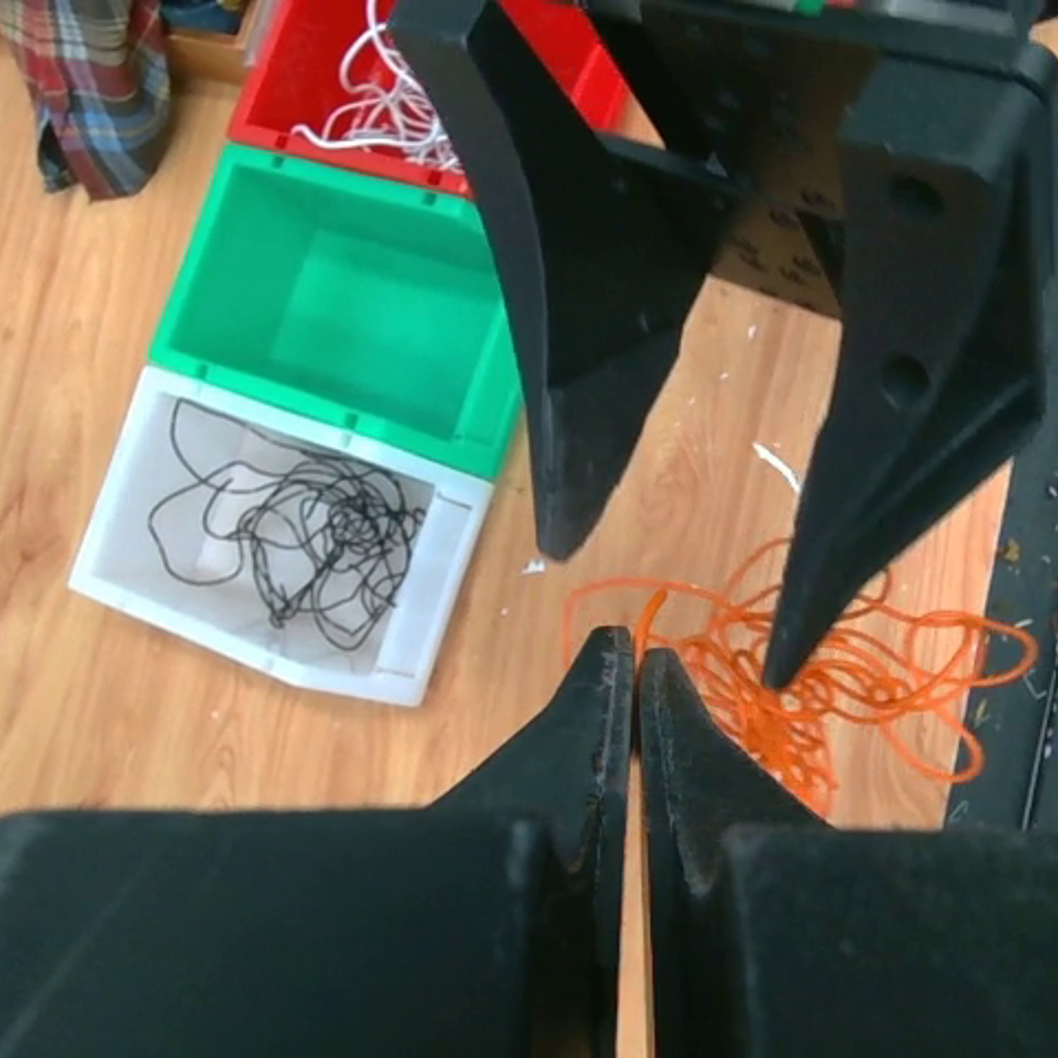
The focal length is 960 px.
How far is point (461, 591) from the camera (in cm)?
51.3
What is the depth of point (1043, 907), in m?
0.033
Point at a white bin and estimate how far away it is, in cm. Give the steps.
Location: (217, 618)
Endpoints: (104, 484), (452, 604)
Size in the image = sqrt((452 - 104)**2 + (604 - 484)**2) = 368 px
True size ~ 18.7 cm
Depth = focal length * true size / size in the image = 960 * 18.7 / 368 = 48.8 cm
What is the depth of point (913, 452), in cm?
16.8
